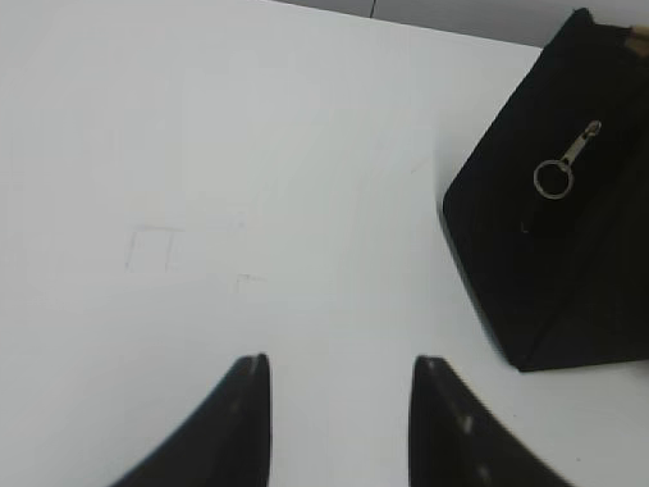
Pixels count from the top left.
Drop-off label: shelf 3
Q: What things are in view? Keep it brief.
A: White surface, black object with a metal ring, gripper fingers
Q: Give me the depth of the point at (4,28). Answer in a sentence.
A: In this image, the depth of the point at (4,28) is roughly 0.622 metres.
Q: Work out how far the point at (319,48) is from the camera's viewpoint. Answer in a sentence.
A: The camera's distance to the point at (319,48) comes out to 0.676 metres.
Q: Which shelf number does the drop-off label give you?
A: Shelf 3
Q: Estimate the extra distance from the camera to the point at (117,256) compared with the point at (161,392). Answer in a sentence.
A: Measured from the camera, the point at (117,256) sits behind the point at (161,392) by 0.064 metres.
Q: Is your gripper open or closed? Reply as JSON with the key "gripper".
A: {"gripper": "open"}
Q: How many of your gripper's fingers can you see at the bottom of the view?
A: I can see two gripper fingers.
Q: Between the point at (233,203) and the spot at (598,267), which is nearer the lens? Answer in a sentence.
A: Between the spot at (598,267) and the point at (233,203), the one closer to the camera is the spot at (598,267).
